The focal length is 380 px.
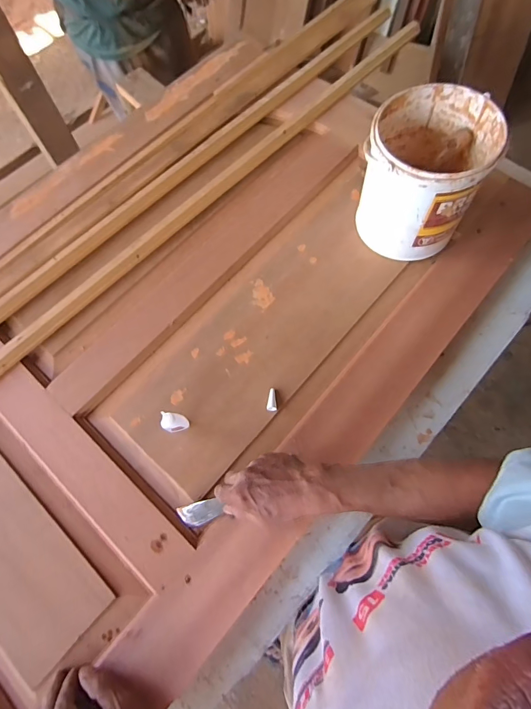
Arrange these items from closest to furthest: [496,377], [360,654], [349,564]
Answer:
1. [360,654]
2. [349,564]
3. [496,377]

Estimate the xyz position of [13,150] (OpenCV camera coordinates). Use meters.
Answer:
(-1.316, -1.066, 1.982)

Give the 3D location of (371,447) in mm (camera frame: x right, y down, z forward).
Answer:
(159, 139, 568)

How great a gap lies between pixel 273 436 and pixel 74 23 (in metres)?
1.192

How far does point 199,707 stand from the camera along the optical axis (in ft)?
1.596

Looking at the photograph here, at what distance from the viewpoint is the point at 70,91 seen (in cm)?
210.5

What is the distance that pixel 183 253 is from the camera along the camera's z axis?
2.304 ft

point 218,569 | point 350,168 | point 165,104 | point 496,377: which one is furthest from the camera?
point 496,377

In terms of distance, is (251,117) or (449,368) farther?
(251,117)

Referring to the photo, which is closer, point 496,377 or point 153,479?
point 153,479

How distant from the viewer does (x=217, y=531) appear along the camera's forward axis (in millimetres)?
528

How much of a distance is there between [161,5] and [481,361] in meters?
1.218

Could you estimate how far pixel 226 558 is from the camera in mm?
510

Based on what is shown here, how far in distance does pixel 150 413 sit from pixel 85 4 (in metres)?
1.039

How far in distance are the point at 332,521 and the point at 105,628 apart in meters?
0.335

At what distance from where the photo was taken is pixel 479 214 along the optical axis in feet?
2.260

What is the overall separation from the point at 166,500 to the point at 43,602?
0.662 feet

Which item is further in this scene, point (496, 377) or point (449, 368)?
point (496, 377)

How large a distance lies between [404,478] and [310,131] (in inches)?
28.57

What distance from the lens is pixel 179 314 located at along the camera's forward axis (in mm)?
668

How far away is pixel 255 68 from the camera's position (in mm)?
859

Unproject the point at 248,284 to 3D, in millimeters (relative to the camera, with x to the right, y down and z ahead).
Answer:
(-31, -126, 676)

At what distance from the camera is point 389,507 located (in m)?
0.429
